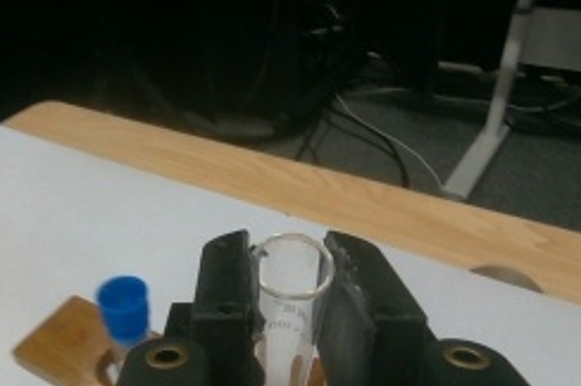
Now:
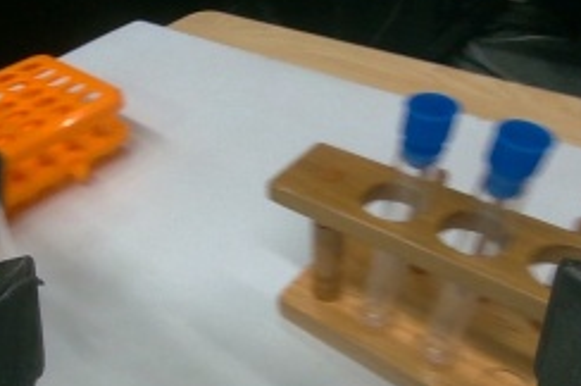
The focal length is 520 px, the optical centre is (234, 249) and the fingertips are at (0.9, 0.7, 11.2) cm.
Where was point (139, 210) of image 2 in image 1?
out of view
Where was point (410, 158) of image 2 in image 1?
[119, 341]
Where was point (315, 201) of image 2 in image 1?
[47, 373]
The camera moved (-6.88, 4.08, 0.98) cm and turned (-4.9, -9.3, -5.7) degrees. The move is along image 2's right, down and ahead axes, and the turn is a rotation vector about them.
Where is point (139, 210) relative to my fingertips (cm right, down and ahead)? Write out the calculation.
Match in image 1: out of view, so can't triangulate
Estimated depth: about 34.0 cm
Right of the camera = (x - centre x) * depth / focal length = (139 - 234) * 34.0 / 520 = -6.2 cm
Down from the camera = (y - centre y) * depth / focal length = (210 - 249) * 34.0 / 520 = -2.5 cm
Offset = (right, down, depth) - fingertips = (-6.2, -2.5, 34.0) - (0.9, 0.7, 11.2) = (-7.1, -3.2, 22.8) cm
Between the fingers? no
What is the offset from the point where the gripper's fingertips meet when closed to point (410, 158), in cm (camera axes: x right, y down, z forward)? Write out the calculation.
Match in image 1: (119, 341)
Lens distortion: small
With the camera's turn undone = (119, 341) rotated by (4.9, 9.3, 5.7) degrees = (200, 287)
Disparity in x = 200 - 410 = -210 px
Pixels from centre = 200 - 234 = -34 px
Depth = (focal length * move right - pixels from centre * move ahead) / disparity = (520 * (-6.88) - (-34) * 0.98) / (-210) = (-3577.6 - (-33.32)) / (-210) = -3544.28 / (-210) = 16.9 cm
Right of the camera = (x - centre x) * depth / focal length = (410 - 234) * 16.9 / 520 = 5.7 cm
Down from the camera = (y - centre y) * depth / focal length = (158 - 249) * 16.9 / 520 = -3.0 cm
Offset = (right, down, depth) - fingertips = (5.7, -3.0, 16.9) - (0.9, 0.7, 11.2) = (4.8, -3.7, 5.7) cm
Between the fingers? no
